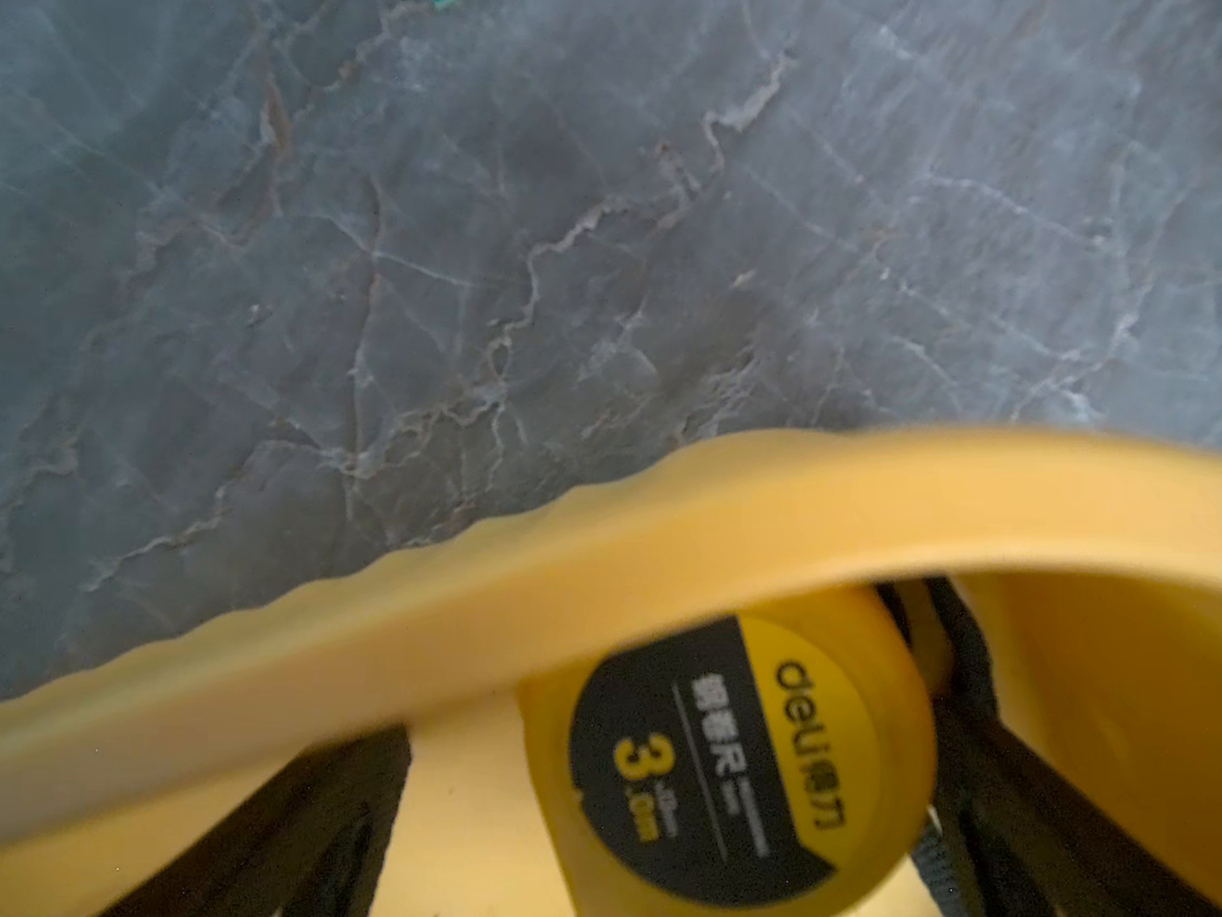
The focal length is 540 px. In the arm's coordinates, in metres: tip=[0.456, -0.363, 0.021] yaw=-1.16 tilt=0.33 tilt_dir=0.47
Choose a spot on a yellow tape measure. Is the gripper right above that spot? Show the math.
Yellow tape measure: pixel (730, 763)
Spot straight below the gripper: (653, 737)
Error right in the image ≈ 0.011 m
Error up in the image ≈ 0.013 m (as if seen from straight overhead; perspective puts the point's pixel below the landing spot)
Image right, in the arm's axes = (cos(yaw), sin(yaw)) = (cos(-1.16), sin(-1.16)) = (0.399, -0.917)
Image up, in the arm's axes = (-sin(yaw), cos(yaw)) = (0.917, 0.399)
Move = error right · image right + error up · image up = 0.011 · (0.399, -0.917) + 0.013 · (0.917, 0.399) = (0.016, -0.005) m
Goal = tip + move = (0.456, -0.363) + (0.016, -0.005) = (0.472, -0.368) m
Length of the move = √(0.016² + (-0.005)²) = 0.017 m
Lined up (within 0.02 m)? 0.017 < 0.02, so yes
